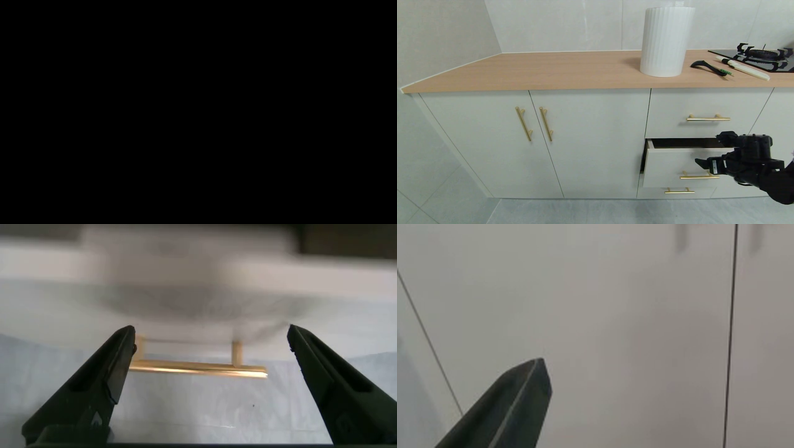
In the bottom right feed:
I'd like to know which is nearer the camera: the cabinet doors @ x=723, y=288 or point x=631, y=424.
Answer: The cabinet doors @ x=723, y=288
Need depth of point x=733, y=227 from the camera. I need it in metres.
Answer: 0.498 m
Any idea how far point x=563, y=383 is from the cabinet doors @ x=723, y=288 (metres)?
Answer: 0.270 m
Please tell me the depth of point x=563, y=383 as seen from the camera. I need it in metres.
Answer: 0.677 m
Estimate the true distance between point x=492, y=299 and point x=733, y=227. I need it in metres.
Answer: 0.308 m
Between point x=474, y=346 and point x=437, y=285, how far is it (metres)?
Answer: 0.093 m
